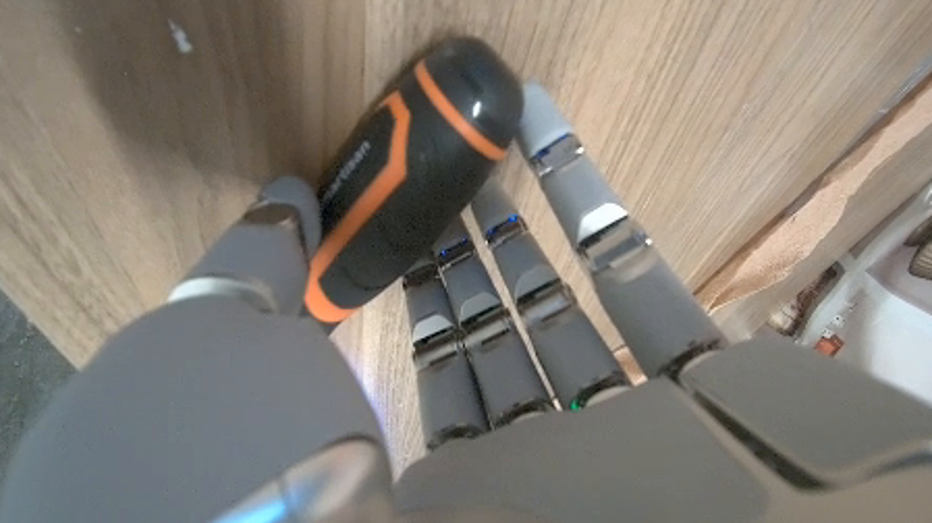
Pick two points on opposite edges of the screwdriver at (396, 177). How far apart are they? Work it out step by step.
True size ≈ 3.5 cm
Edge pixels: (349, 137), (450, 223)
Size in the image = √((450 - 349)² + (223 - 137)²) = 133 px
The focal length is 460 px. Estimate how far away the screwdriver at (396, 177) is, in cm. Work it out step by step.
Depth = focal length × true size / size in the image = 460 × 3.5 / 133 = 12.1 cm
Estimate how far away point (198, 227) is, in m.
0.145
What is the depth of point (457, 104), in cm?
11.2
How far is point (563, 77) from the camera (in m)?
0.165
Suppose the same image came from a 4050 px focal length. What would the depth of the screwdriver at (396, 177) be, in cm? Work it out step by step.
Depth = focal length × true size / size in the image = 4050 × 3.5 / 133 = 106.6 cm
